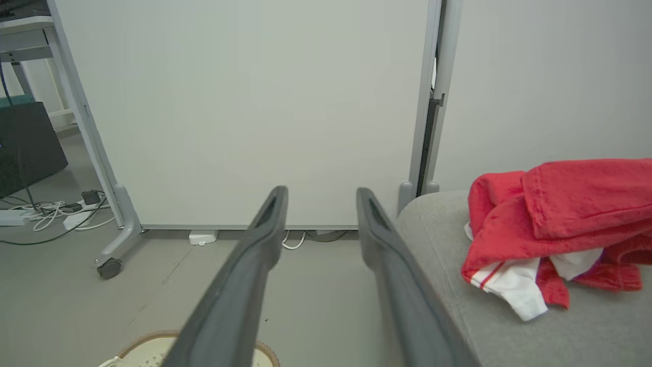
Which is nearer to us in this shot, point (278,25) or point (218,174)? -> point (278,25)
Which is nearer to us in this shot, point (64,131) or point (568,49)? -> point (568,49)
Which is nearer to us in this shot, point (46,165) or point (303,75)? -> point (303,75)
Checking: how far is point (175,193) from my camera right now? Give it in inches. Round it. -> 33
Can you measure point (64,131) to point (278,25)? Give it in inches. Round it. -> 125
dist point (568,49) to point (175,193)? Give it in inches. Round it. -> 47
